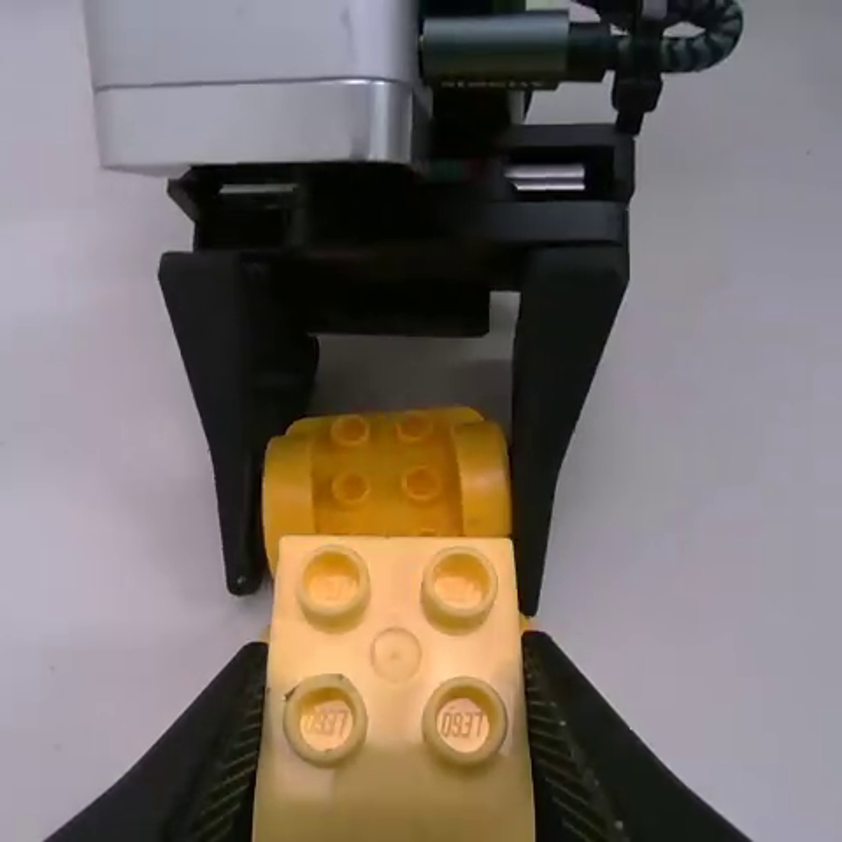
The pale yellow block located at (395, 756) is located 0.016 m from the end effector's fingertips.
